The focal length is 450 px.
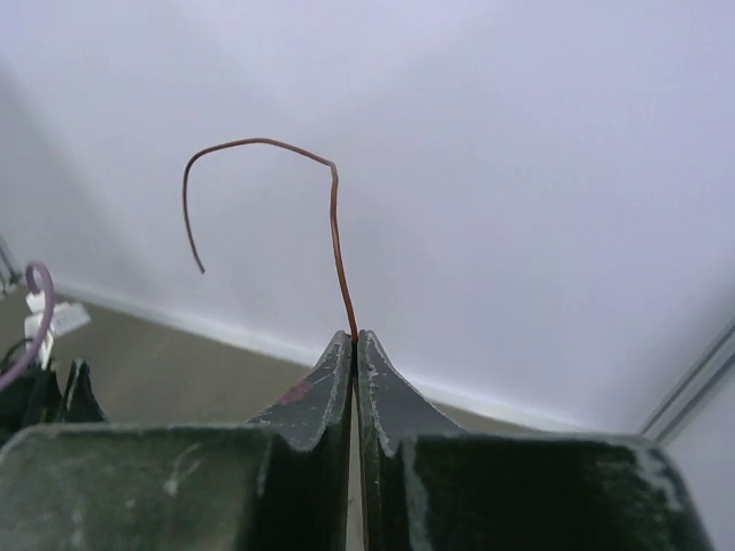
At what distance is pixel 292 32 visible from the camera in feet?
1.63

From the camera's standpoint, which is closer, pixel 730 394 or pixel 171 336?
pixel 730 394

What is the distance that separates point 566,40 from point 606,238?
0.756 ft

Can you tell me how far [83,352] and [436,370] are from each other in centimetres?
59.8

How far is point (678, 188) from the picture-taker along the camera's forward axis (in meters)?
0.48

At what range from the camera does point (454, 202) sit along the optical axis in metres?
0.56

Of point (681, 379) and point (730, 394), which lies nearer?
point (730, 394)

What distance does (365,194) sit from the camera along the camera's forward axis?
591 millimetres

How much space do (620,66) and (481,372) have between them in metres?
0.47

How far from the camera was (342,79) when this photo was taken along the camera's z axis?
20.12 inches

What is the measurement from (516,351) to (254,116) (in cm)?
49.7

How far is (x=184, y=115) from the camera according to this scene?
0.59 m

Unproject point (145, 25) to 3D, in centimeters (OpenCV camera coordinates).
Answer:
(-26.7, -30.5, 53.5)

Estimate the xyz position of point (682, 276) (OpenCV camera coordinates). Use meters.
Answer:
(0.382, -0.004, 0.539)

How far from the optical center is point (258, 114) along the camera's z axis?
0.56m

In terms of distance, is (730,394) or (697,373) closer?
(730,394)

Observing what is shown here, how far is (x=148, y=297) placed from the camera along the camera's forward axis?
0.84 m
